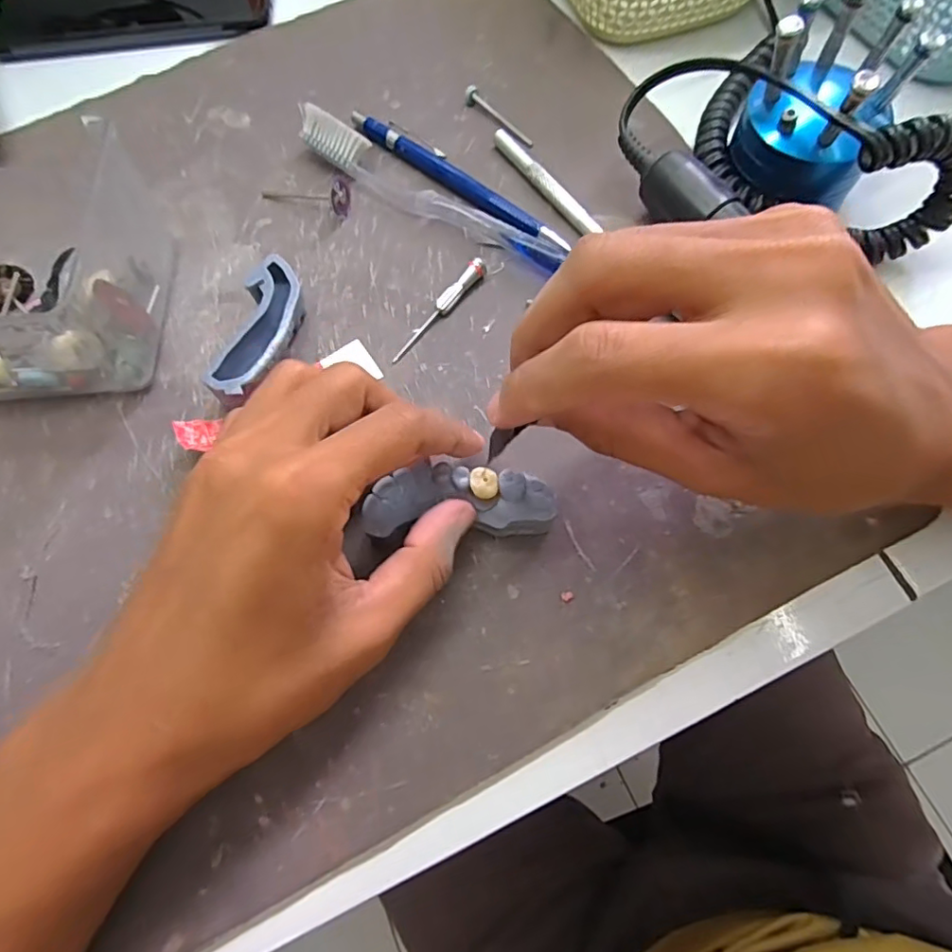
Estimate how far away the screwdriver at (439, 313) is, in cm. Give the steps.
Edge pixels: (484, 262), (392, 364)
Actual size across the view ≈ 6.0 cm
Apparent size = √((484 - 392)² + (364 - 262)²) = 137 px
Focal length ≈ 570 px
Depth = focal length · actual size / apparent size = 570 · 6.0 / 137 = 25.0 cm
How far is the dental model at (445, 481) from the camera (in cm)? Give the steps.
Edge pixels: (360, 510), (551, 490)
Actual size across the view ≈ 7.1 cm
Apparent size = √((551 - 360)² + (510 - 490)²) = 192 px
Depth = focal length · actual size / apparent size = 570 · 7.1 / 192 = 21.1 cm
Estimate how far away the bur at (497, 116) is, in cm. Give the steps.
Edge pixels: (467, 87), (530, 148)
Actual size across the view ≈ 4.5 cm
Apparent size = √((530 - 467)² + (148 - 87)²) = 88 px
Depth = focal length · actual size / apparent size = 570 · 4.5 / 88 = 29.1 cm
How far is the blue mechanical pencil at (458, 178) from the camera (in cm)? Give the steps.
Edge pixels: (352, 112), (568, 251)
Actual size across the view ≈ 12.4 cm
Apparent size = √((568 - 352)² + (251 - 112)²) = 257 px
Depth = focal length · actual size / apparent size = 570 · 12.4 / 257 = 27.5 cm
